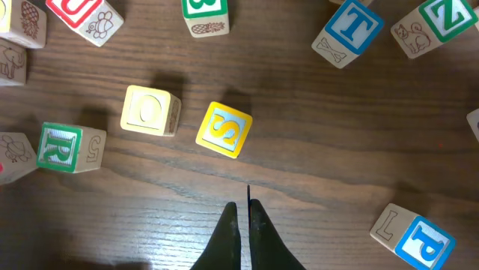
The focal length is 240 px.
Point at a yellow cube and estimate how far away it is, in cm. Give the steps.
Position in the image: (227, 123)
Edges: (215, 151), (232, 108)
Apparent size = sqrt((232 - 215)^2 + (151 - 108)^2) = 46 px
True size ≈ 3.0 cm
Depth = focal length * true size / apparent size = 240 * 3.0 / 46 = 15.7 cm
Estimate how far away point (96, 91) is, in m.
0.19
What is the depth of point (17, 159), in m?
0.17
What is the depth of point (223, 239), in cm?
6.7
